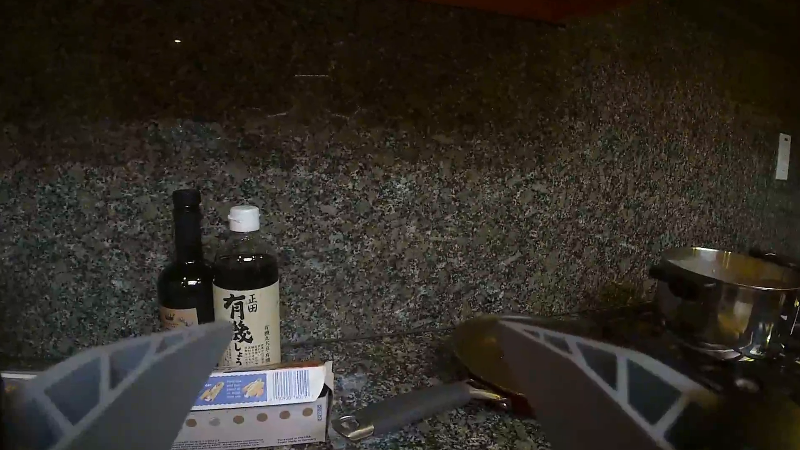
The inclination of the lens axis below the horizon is 12 deg.
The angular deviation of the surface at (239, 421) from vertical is 6 deg.
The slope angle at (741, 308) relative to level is 78 deg.
